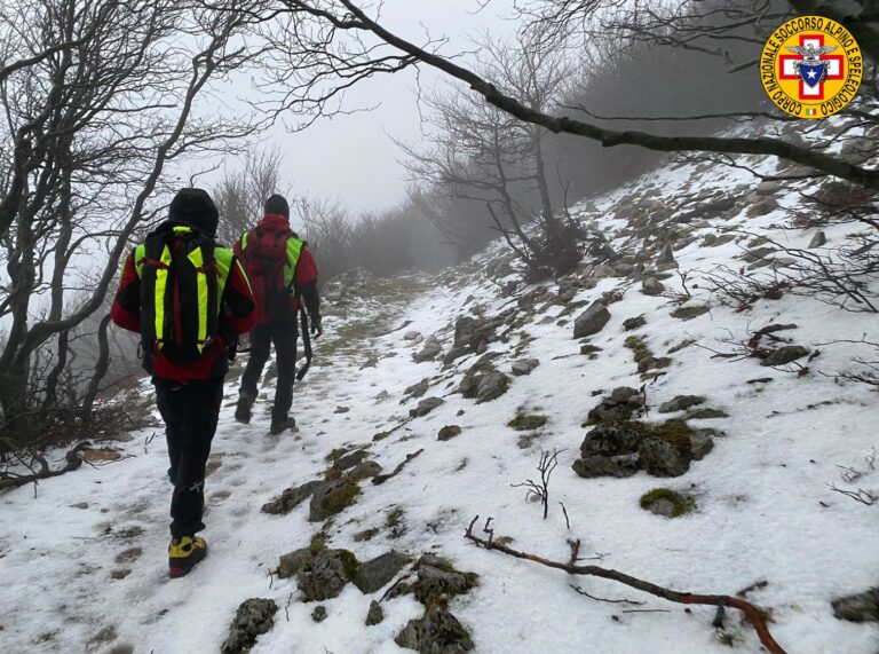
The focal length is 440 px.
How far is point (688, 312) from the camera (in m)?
3.416
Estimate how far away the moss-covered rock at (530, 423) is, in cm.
271.8
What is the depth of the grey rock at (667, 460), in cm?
187.5
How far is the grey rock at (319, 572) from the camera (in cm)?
180.8
